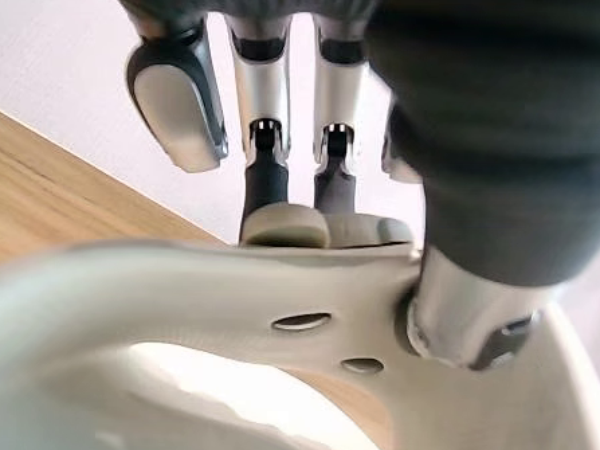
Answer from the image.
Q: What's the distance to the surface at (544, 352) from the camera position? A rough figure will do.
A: 3 inches.
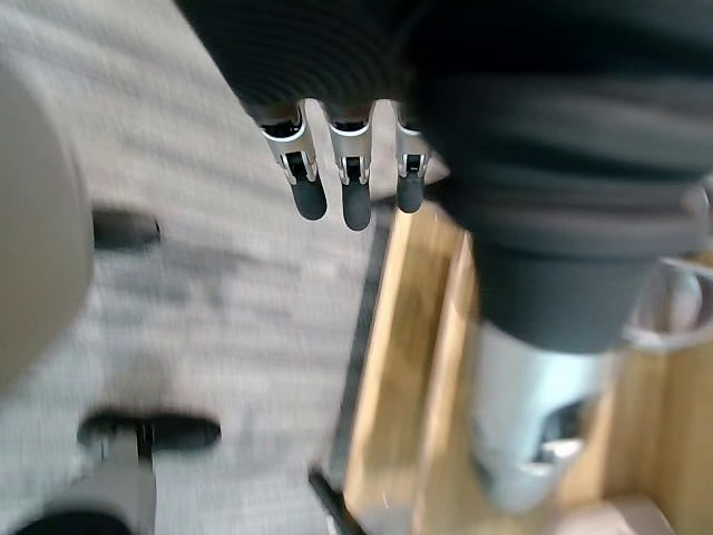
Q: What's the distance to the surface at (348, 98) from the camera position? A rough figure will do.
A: 3 inches.
